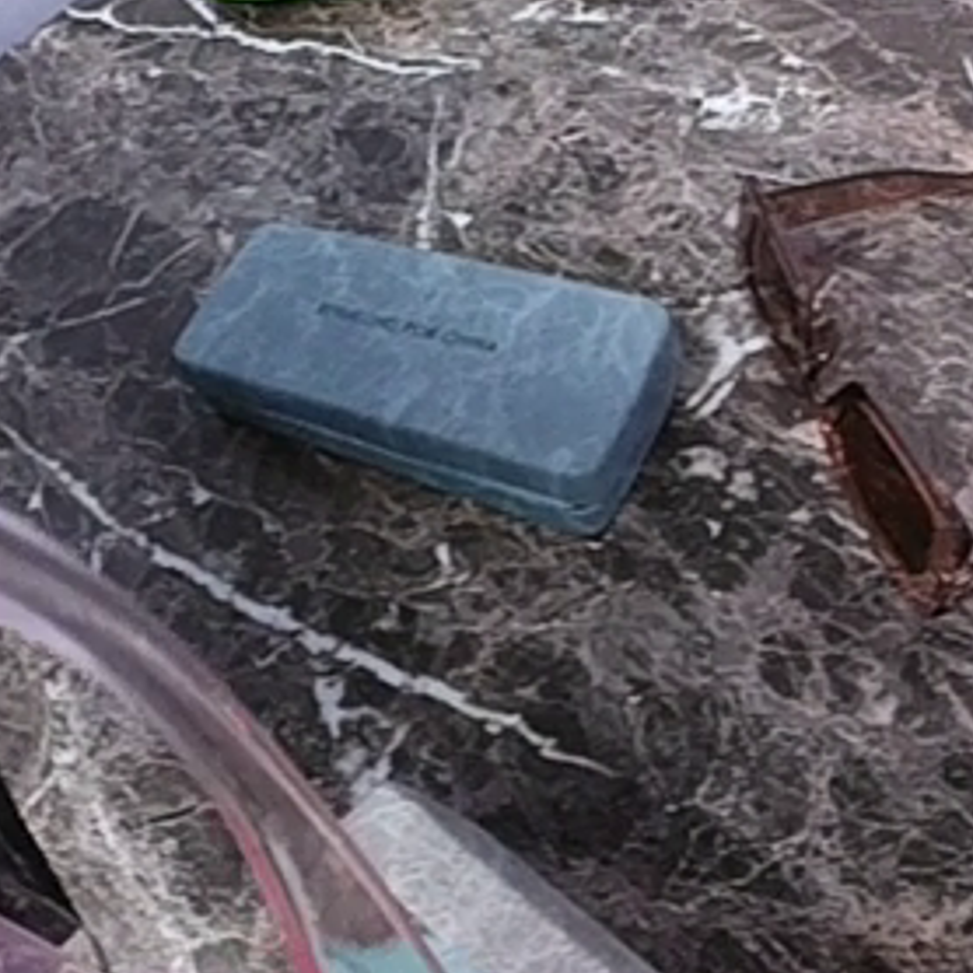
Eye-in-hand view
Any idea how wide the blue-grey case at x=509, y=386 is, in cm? 7.0 centimeters
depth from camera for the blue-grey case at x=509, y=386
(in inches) 13.6 inches
